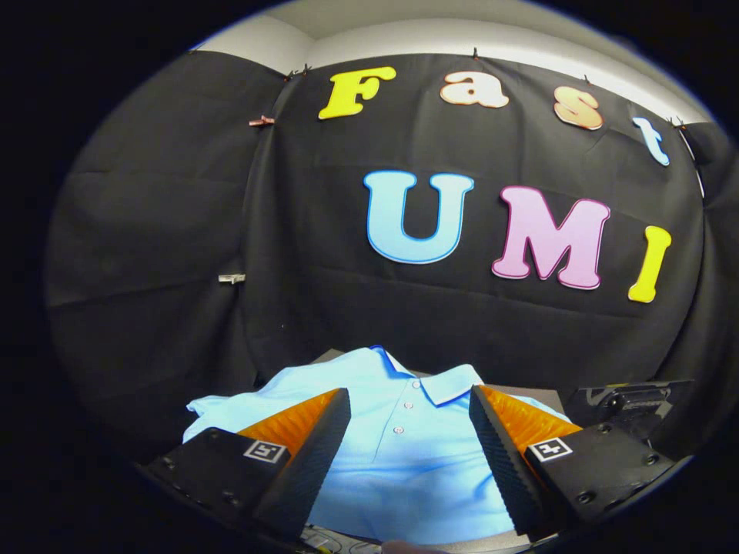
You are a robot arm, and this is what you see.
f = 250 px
1. Is the surface at (x=495, y=249) or the surface at (x=232, y=371) the nearer one?
the surface at (x=495, y=249)
2. Distance of the surface at (x=329, y=325) from camera < 400 millimeters?
no
3. closer to camera: the surface at (x=254, y=308) or the surface at (x=209, y=309)?
the surface at (x=209, y=309)
